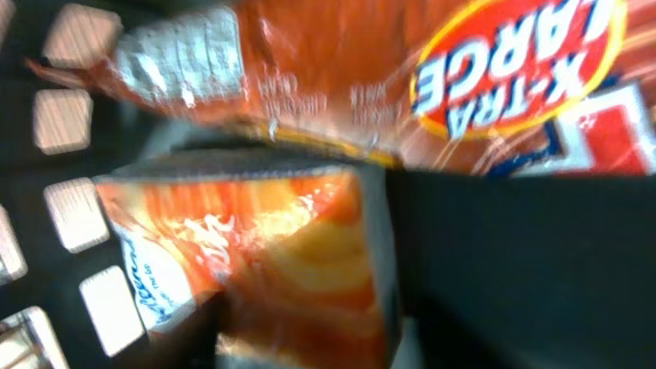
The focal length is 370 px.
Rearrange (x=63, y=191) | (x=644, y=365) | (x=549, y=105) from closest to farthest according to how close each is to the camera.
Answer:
(x=549, y=105) < (x=644, y=365) < (x=63, y=191)

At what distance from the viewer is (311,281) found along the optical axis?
0.241 feet

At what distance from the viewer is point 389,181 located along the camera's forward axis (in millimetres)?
83

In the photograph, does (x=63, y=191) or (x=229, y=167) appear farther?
(x=63, y=191)

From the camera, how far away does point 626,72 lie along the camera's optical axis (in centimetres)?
5.4

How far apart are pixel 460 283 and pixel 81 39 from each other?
108mm

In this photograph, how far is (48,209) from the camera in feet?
0.316

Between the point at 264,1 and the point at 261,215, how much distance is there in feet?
0.123

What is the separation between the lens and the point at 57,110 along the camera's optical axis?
0.311 ft

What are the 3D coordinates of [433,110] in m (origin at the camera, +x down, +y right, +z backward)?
(-0.012, 0.018, -0.062)

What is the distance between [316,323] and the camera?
0.078 meters

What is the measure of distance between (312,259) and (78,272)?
0.248 ft

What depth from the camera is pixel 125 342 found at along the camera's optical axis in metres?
0.113

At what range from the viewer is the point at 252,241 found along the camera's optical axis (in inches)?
2.95

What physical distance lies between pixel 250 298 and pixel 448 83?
0.195 ft

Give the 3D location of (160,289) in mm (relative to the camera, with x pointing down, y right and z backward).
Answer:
(28, -45, -97)

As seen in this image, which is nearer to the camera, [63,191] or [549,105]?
[549,105]

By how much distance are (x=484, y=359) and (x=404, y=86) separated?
0.154ft

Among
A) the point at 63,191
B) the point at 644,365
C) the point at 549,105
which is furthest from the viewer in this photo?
the point at 63,191

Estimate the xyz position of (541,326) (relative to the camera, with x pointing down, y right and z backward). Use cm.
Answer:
(3.2, 4.8, -8.4)

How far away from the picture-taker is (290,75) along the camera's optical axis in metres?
0.060

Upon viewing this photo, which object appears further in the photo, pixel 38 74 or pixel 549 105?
pixel 38 74

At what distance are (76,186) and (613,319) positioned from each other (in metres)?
0.135
